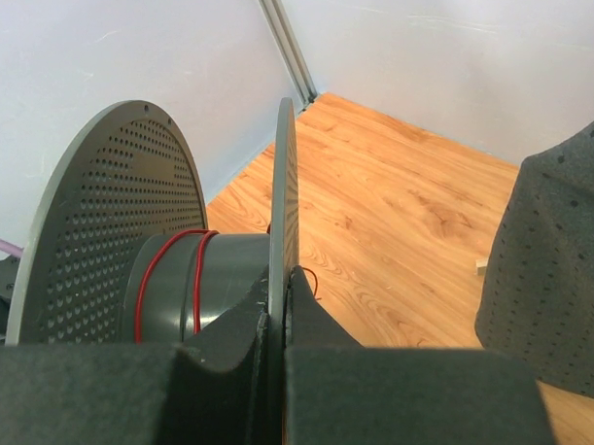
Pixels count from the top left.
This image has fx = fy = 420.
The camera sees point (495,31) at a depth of 53 cm.
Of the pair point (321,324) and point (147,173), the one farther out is point (147,173).
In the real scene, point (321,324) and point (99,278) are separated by 8 cm, point to point.
